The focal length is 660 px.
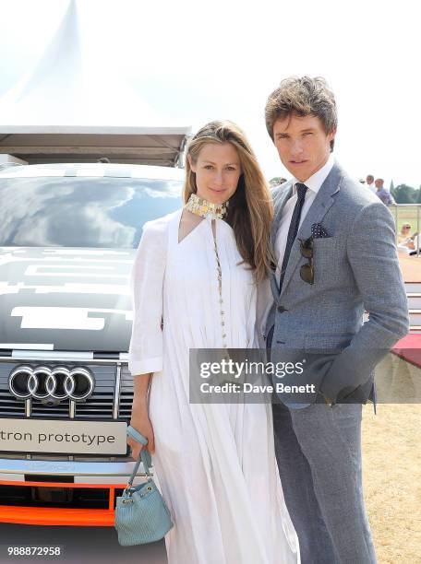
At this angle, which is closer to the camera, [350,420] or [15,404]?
[350,420]

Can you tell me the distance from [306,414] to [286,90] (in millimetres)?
1075

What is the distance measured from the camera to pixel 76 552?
2.88m

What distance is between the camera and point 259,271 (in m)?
2.42

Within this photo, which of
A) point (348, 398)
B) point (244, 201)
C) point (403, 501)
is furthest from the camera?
point (403, 501)

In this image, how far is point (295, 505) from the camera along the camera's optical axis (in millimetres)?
2582

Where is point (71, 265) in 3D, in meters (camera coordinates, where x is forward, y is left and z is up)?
(3.51, 0.74, 0.09)

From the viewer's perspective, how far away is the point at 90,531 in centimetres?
304

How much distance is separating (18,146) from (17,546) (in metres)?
5.80

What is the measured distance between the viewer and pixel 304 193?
7.61 ft

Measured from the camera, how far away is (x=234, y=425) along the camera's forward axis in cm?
244

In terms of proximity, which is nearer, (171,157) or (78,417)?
(78,417)

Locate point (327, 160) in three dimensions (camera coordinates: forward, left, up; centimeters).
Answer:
(229, -40, 42)

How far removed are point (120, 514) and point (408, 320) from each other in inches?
47.9

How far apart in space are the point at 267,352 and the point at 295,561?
2.83 ft

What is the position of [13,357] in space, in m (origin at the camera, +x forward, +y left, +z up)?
(2.81, 0.84, -0.32)

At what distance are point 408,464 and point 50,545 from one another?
2338 mm

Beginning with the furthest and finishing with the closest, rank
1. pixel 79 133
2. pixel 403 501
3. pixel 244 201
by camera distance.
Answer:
1. pixel 79 133
2. pixel 403 501
3. pixel 244 201

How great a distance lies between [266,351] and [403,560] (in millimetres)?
1352

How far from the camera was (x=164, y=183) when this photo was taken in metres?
4.56

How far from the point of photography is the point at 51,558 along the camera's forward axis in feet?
9.39

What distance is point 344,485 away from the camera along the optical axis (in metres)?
2.23
